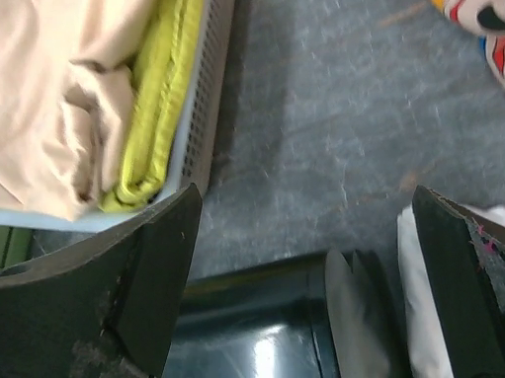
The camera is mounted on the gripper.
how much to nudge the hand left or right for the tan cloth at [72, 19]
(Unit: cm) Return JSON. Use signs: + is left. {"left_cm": 22.8}
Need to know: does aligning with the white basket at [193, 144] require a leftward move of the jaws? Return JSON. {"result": true}
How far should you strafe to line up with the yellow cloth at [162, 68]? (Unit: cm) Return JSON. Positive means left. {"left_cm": 12.0}
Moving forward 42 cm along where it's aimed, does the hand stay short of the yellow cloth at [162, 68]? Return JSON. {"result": false}
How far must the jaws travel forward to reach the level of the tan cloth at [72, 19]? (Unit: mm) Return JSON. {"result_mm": 252}
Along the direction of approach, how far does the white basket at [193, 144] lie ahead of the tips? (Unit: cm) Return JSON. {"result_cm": 14.0}
